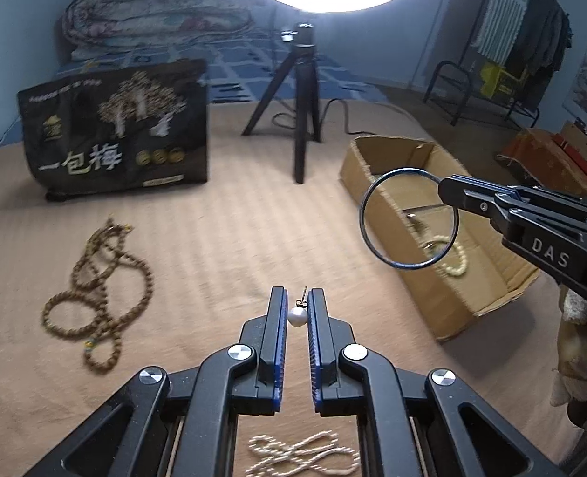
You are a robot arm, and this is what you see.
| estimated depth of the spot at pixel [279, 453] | 17cm |
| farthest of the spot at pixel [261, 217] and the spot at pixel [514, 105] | the spot at pixel [514, 105] |
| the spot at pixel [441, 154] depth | 38cm |
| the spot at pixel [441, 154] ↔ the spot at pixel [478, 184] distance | 28cm |
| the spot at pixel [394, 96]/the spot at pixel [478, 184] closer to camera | the spot at pixel [478, 184] |
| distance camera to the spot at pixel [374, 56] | 160cm |
